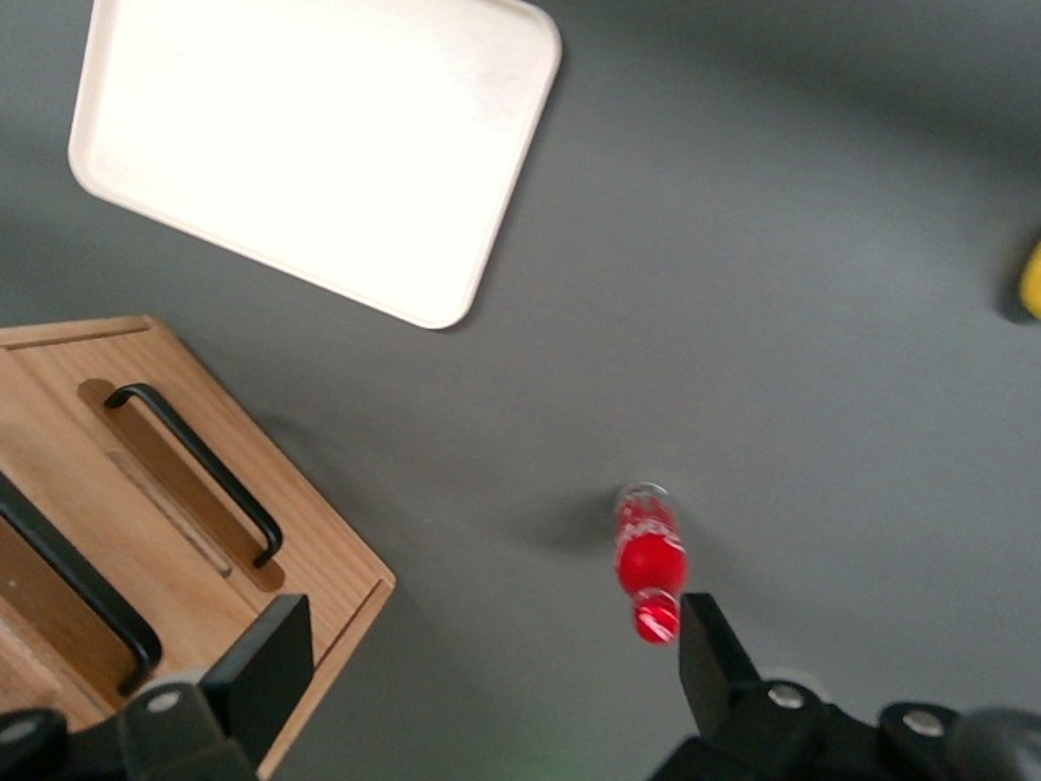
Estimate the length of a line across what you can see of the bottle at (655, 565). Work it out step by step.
True span: about 5.2 cm
Opposite edges: (615, 565), (687, 565)
Span in the image = 687 - 615 = 72 px
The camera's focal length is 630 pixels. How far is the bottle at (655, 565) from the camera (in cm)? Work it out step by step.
Distance from the camera = focal length * true span / span in the image = 630 * 5.2 / 72 = 45.5 cm
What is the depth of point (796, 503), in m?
0.56
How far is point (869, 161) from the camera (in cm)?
49.3
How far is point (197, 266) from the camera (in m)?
0.57
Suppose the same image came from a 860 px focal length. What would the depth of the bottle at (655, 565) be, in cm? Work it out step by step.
Distance from the camera = focal length * true span / span in the image = 860 * 5.2 / 72 = 62.1 cm
